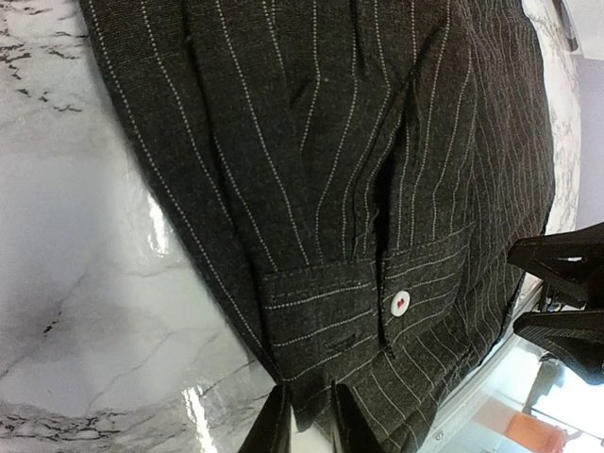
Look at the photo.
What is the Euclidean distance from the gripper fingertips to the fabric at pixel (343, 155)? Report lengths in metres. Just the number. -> 0.076
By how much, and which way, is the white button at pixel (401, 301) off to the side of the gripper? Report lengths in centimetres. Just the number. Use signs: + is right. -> +3.7
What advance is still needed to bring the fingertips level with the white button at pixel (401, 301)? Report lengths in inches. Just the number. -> 1.5
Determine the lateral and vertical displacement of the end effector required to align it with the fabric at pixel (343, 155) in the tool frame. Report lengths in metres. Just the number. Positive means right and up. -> +0.009, +0.070
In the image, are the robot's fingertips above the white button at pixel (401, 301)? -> no
